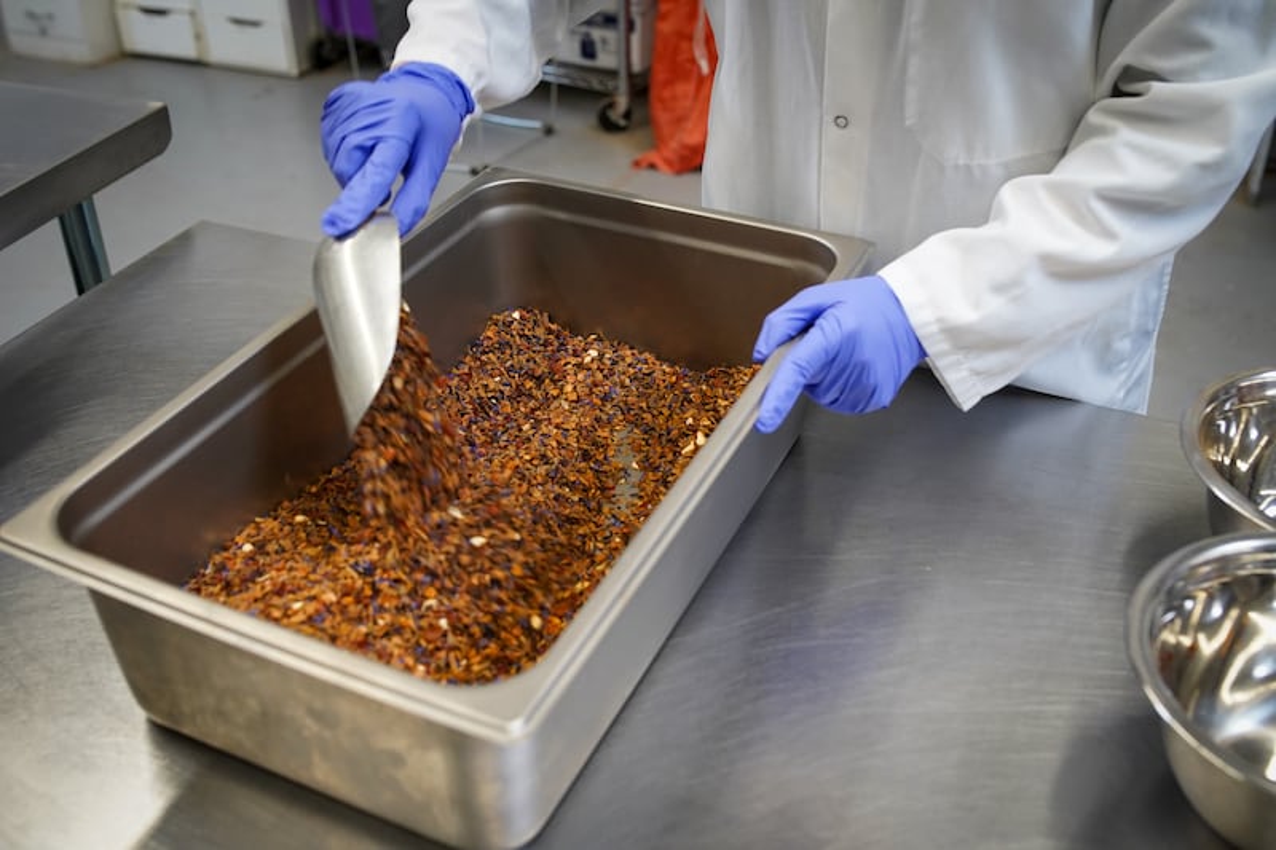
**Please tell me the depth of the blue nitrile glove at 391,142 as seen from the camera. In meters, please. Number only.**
1.40

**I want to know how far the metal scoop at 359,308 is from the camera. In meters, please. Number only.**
1.28

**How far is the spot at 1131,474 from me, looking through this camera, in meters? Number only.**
1.41

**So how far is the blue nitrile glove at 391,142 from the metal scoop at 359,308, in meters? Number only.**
0.19

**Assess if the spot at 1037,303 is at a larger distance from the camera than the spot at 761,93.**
No

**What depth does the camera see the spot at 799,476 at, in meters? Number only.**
1.43

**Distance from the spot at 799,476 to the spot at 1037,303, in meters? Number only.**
0.24

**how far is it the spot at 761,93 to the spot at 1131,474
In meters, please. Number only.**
0.48

